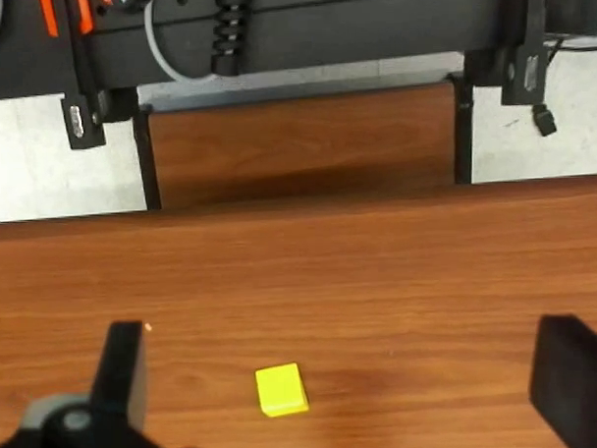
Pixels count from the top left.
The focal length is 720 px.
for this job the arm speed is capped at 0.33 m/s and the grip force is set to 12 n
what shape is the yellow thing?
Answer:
a cube
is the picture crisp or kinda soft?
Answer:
a bit soft and grainy
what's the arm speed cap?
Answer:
0.33 m/s
What depth would a depth sensor at the camera report for the table at (377, 245)? (Unit: millimetres)
Answer:
474 millimeters.
The spot at pixel (101, 175) to the table at (377, 245), how far? (Unit: millimetres)
Answer:
945 millimeters.
How far does the spot at pixel (168, 170) lie from the point of view of this shot? (Unit: millimetres)
Answer:
1177 millimeters.
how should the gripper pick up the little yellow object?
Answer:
line the jaws up with two opposite sides and close them gently.
What is the distance between the camera and the spot at pixel (162, 378)? (Unit: millimetres)
Answer:
511 millimeters.
